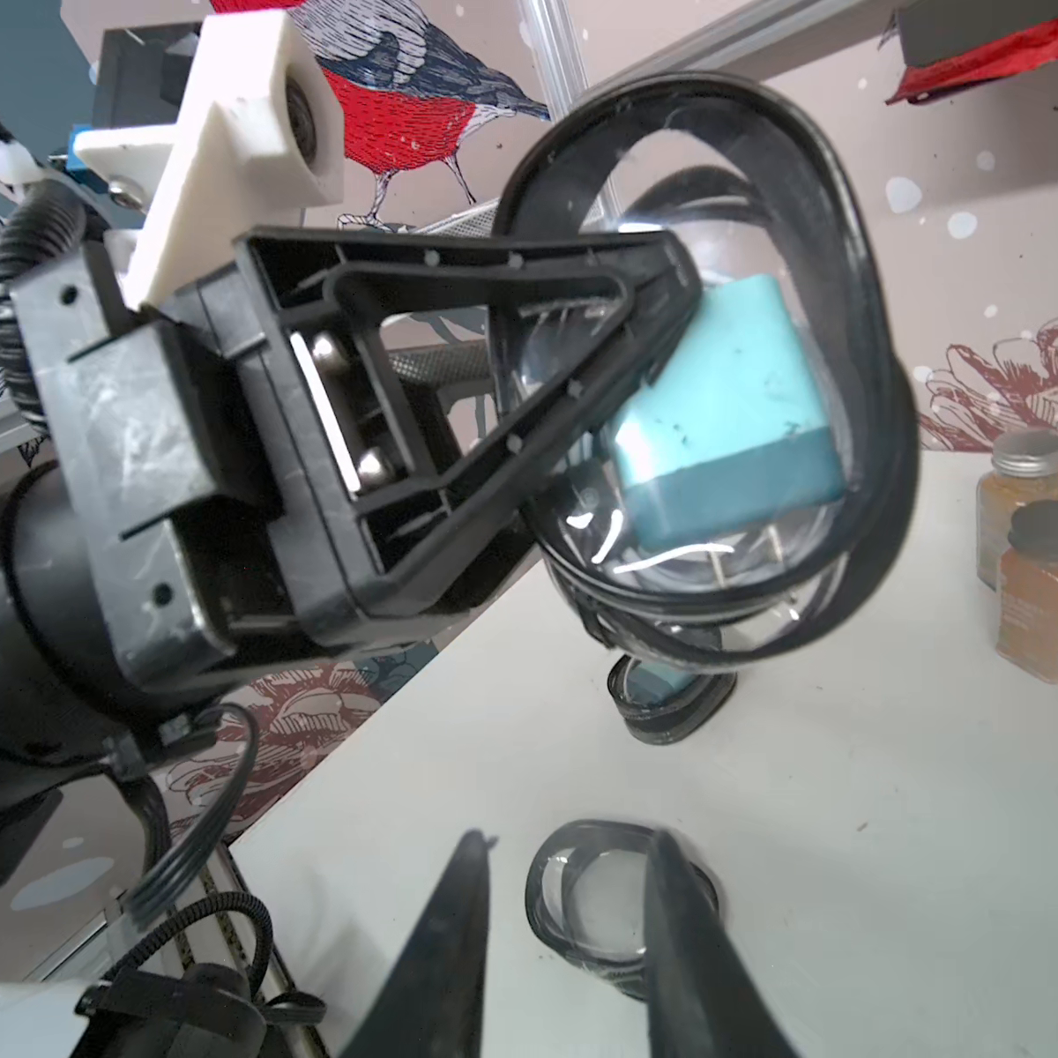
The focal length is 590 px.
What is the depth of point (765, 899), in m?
0.345
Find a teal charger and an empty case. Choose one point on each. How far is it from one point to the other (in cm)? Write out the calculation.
Teal charger: pixel (726, 417), depth ≈ 11.0 cm
Empty case: pixel (592, 902), depth ≈ 38.0 cm
Gap in the image plane ≈ 24.5 cm
Depth gap = 38.0 − 11.0 = 27.0 cm
Total distance = √(gap in the image plane² + depth gap²) = √(24.5² + 27.0²) = 36.5 cm
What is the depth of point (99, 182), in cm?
13.5
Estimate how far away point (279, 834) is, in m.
0.521
